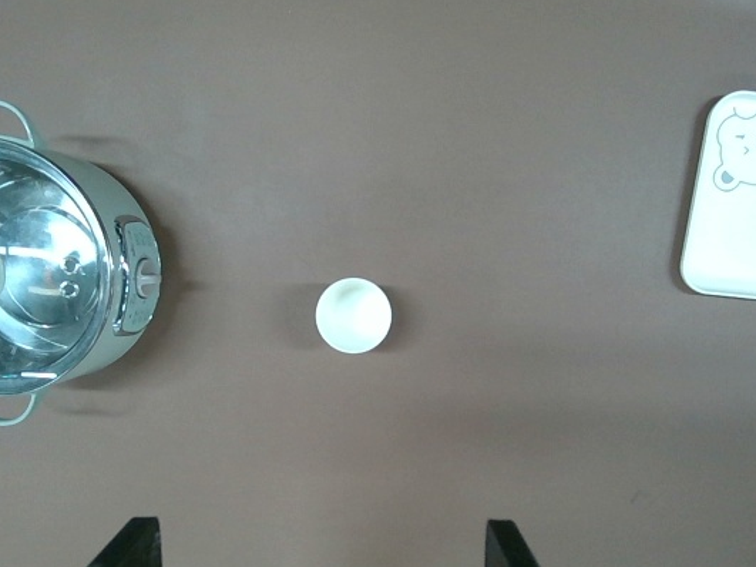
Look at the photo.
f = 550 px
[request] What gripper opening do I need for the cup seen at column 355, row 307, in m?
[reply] Something like 0.076 meters.
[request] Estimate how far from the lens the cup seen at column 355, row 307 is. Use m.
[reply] 0.573 meters.
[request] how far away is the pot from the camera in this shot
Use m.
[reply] Its depth is about 0.602 meters.
